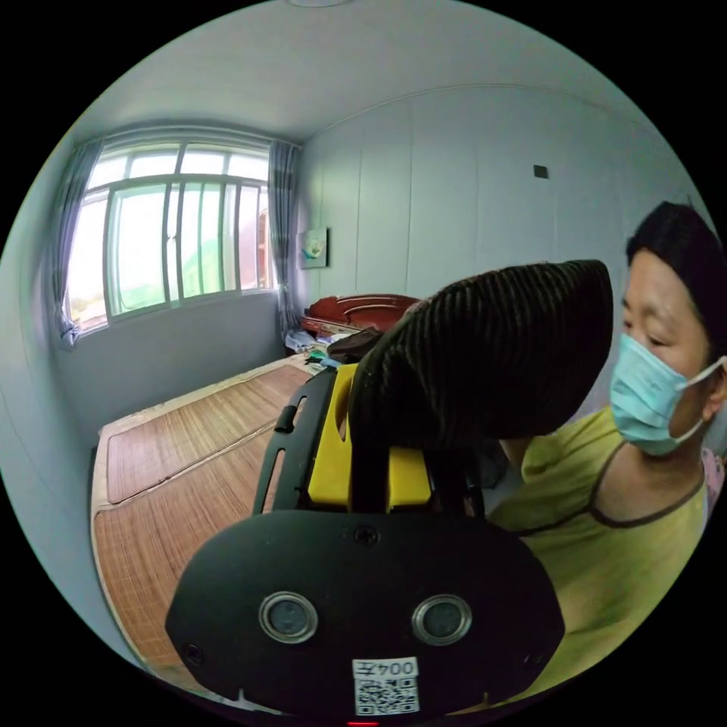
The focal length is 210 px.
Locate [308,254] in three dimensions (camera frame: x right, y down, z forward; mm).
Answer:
(-647, -1315, 2166)

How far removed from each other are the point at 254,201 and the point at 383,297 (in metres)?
1.93

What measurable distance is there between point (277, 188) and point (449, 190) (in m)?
1.87

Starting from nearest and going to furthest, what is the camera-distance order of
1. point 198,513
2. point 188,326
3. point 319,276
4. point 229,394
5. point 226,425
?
point 198,513, point 226,425, point 229,394, point 188,326, point 319,276

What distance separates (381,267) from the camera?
1.73m

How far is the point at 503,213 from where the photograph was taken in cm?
100.4

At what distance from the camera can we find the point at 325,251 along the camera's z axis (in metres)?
2.02

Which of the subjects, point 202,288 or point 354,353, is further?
point 202,288

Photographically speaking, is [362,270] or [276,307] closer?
[362,270]

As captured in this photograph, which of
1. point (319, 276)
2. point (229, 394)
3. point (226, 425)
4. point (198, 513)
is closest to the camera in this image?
point (198, 513)

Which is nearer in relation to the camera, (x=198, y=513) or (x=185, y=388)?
(x=198, y=513)

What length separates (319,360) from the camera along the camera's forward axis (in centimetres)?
165.2

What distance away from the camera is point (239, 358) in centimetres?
217.3

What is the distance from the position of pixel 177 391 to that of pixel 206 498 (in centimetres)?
165.1

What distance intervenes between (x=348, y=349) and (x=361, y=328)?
2.347 ft

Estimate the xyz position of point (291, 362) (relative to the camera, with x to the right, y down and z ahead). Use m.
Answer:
(-0.697, -0.071, 1.944)

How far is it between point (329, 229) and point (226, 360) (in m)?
1.78

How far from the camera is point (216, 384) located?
1.47 m

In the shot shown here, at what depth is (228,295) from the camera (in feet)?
6.40

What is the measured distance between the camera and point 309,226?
2.05 metres

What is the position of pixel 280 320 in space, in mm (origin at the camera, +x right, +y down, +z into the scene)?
(-1037, -600, 2441)

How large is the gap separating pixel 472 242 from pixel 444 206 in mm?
356

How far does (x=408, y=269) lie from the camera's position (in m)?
1.58
